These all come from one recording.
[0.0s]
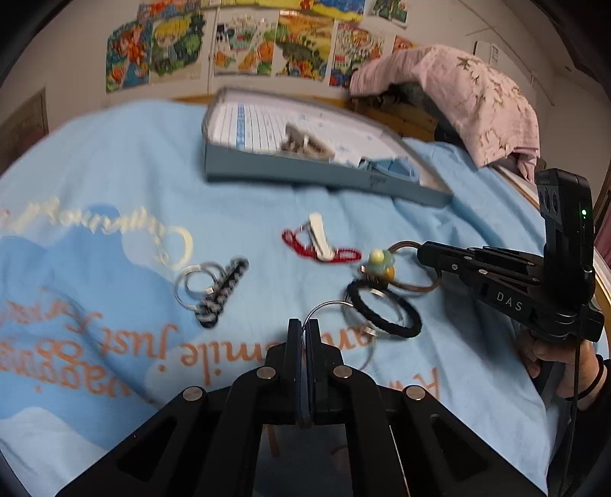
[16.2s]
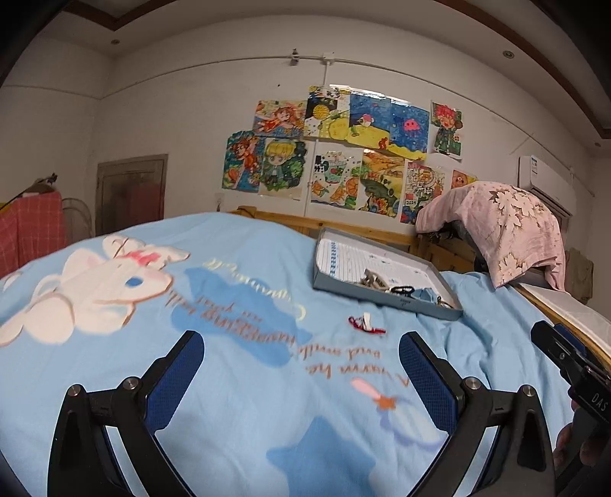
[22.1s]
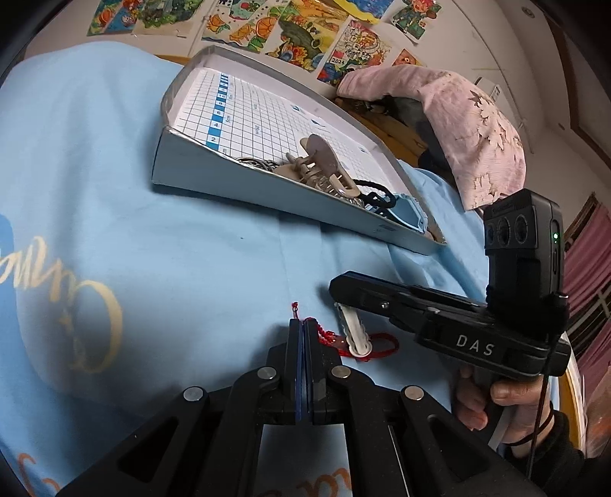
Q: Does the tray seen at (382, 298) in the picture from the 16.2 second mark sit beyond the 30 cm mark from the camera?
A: Yes.
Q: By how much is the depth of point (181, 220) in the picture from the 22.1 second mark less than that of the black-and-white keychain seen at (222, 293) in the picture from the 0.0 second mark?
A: 2.7 cm.
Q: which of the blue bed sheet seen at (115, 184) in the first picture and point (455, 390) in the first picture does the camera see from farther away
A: The blue bed sheet seen at (115, 184) in the first picture.
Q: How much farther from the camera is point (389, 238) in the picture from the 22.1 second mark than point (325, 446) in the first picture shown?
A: 13.8 cm.
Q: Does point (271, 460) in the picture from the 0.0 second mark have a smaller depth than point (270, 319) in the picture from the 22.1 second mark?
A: Yes.
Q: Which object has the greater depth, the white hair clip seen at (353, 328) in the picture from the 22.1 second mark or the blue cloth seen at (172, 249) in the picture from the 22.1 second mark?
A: The white hair clip.
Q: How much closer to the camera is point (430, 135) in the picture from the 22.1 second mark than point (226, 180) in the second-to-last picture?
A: 82.5 cm.
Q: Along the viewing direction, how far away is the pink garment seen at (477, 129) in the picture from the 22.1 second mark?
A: 37.4 cm.
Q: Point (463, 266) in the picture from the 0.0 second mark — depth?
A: 14.9 cm.
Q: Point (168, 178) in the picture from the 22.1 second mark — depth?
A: 10.6 cm.
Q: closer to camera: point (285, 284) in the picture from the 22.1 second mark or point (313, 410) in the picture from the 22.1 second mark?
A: Point (313, 410) in the picture from the 22.1 second mark.
